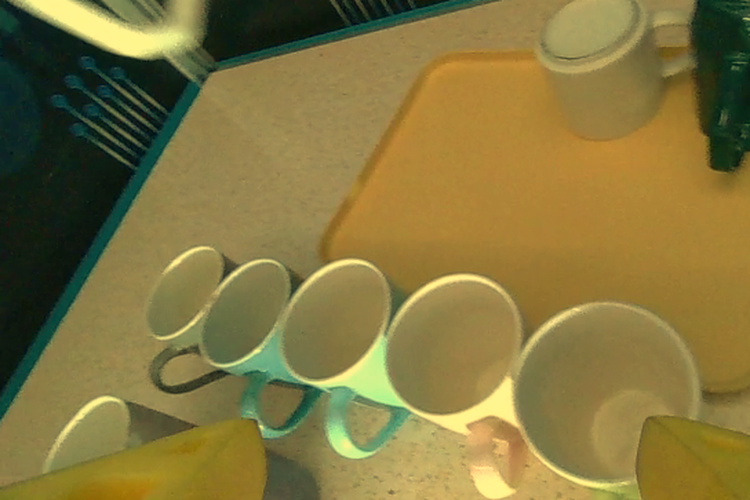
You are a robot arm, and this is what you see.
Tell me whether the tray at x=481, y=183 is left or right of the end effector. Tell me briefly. Right, as far as I can tell.
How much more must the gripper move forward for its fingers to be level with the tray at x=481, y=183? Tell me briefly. Still 0.377 m.
